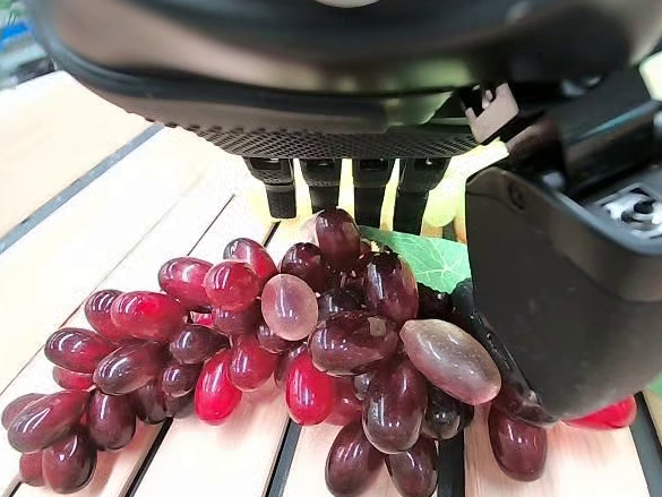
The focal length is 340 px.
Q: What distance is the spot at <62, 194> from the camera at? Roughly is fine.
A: Approx. 27 cm
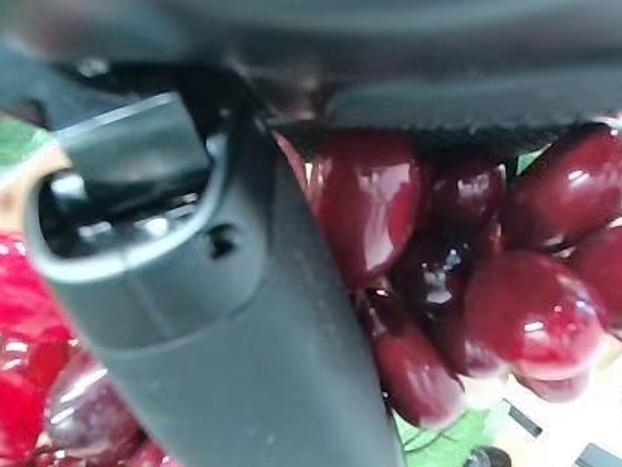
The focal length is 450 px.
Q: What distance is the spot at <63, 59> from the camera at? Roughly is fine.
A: Approx. 5 cm
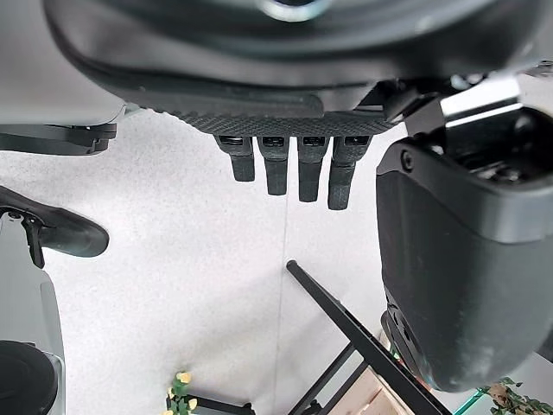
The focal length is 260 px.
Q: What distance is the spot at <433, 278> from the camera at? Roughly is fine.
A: Approx. 7 cm
